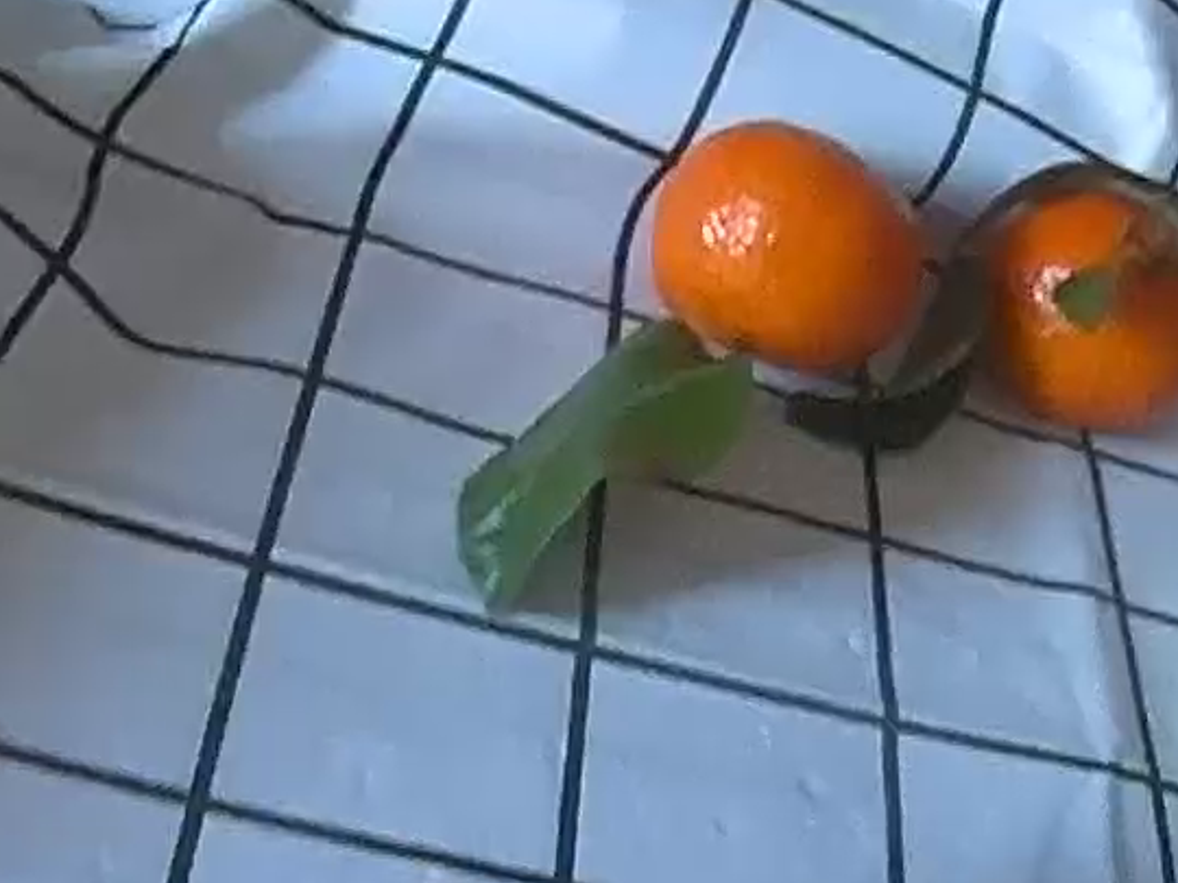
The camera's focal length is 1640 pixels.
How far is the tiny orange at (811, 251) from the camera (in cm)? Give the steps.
Physical size ≈ 4.6 cm
Endpoints: (650, 206), (921, 283)
Size in the image = sqrt((921 - 650)^2 + (283 - 206)^2) = 282 px
Distance = focal length * physical size / size in the image = 1640 * 4.6 / 282 = 26.8 cm
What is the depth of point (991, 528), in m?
0.276
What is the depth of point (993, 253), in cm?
28.7
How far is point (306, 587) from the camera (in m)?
0.221
